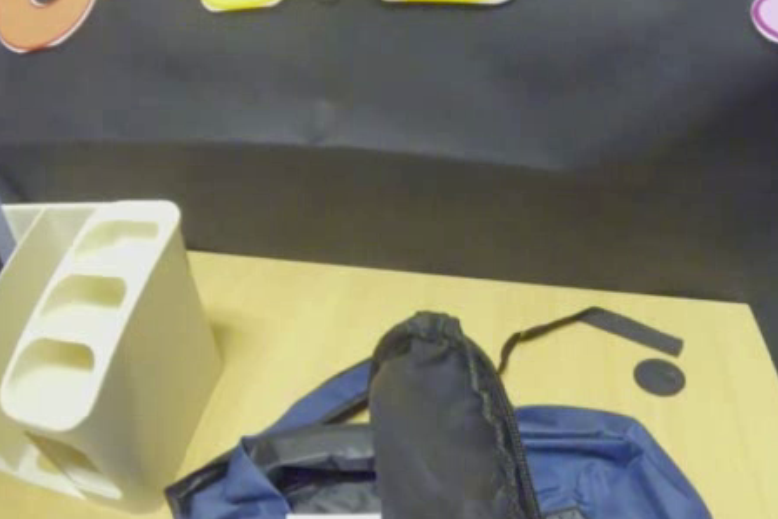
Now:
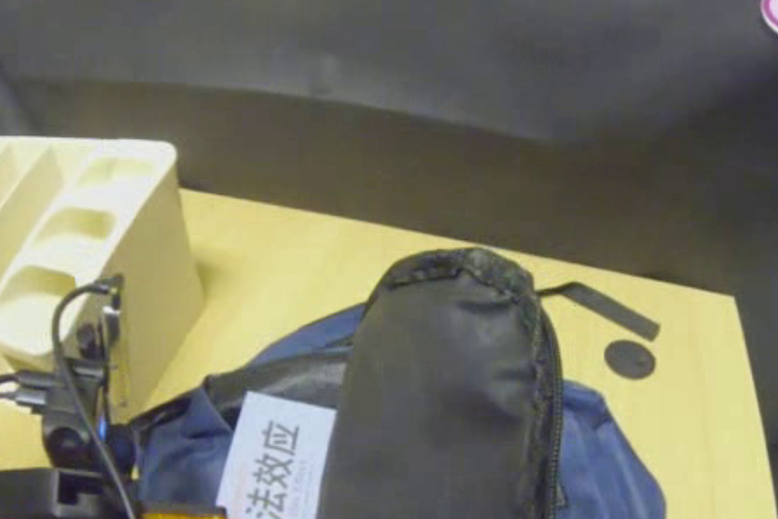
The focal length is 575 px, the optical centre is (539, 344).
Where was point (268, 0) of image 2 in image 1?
[253, 46]
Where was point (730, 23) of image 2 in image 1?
[722, 34]
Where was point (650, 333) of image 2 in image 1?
[674, 349]
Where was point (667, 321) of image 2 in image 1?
[689, 335]
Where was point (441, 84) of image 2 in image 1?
[440, 120]
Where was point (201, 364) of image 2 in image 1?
[228, 427]
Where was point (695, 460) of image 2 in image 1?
[738, 468]
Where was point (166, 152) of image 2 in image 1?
[169, 211]
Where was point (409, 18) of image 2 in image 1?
[402, 54]
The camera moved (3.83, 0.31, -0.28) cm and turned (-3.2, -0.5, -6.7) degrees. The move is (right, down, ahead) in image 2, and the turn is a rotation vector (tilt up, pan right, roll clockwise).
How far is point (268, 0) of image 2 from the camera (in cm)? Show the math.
Match in image 1: (253, 46)
Lens distortion: too large to triangulate
Depth ≈ 47.8 cm
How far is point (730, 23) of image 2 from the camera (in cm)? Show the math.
Match in image 1: (722, 34)
Lens distortion: too large to triangulate
Depth ≈ 43.2 cm
